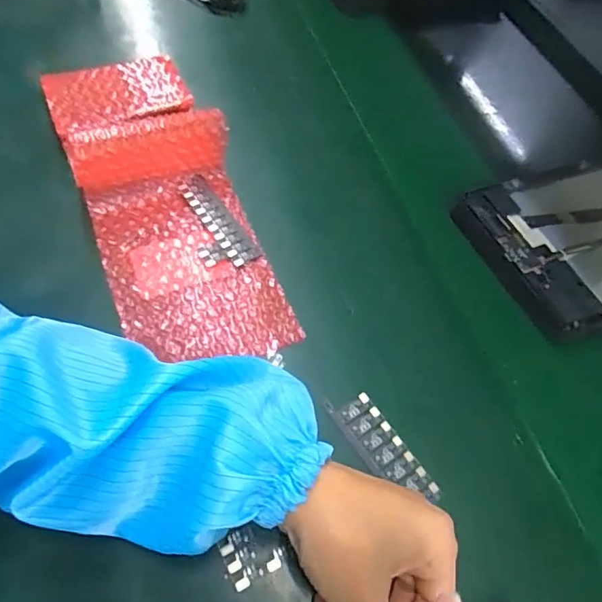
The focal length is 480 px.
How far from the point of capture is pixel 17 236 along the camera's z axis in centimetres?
38.8

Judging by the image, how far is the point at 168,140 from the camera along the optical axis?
37.9 centimetres

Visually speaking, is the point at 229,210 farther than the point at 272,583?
Yes

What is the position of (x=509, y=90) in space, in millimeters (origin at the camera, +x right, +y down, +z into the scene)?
(303, -307, 708)

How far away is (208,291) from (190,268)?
0.025 m

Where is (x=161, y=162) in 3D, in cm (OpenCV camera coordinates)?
(-11.3, -11.1, 39.6)

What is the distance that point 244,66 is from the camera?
0.899 metres

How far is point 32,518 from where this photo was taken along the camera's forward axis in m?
0.237

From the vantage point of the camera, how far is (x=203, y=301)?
1.205ft

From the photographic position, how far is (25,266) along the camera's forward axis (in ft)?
1.236

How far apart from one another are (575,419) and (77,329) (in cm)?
41.0

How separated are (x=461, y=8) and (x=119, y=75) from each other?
454mm

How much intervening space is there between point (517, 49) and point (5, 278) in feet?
2.241

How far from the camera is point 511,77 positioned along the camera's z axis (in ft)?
2.272

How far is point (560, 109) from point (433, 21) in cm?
23.7

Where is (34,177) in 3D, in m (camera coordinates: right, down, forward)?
(-0.225, -0.104, 0.416)

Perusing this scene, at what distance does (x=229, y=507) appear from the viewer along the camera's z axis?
209 millimetres

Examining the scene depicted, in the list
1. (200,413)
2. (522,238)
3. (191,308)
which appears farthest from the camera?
(522,238)

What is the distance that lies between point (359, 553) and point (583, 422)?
0.297m

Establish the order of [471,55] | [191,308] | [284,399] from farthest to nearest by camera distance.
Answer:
[471,55] > [191,308] > [284,399]

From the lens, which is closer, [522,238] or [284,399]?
[284,399]

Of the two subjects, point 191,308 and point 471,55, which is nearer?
point 191,308

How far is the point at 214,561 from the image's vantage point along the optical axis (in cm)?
27.6
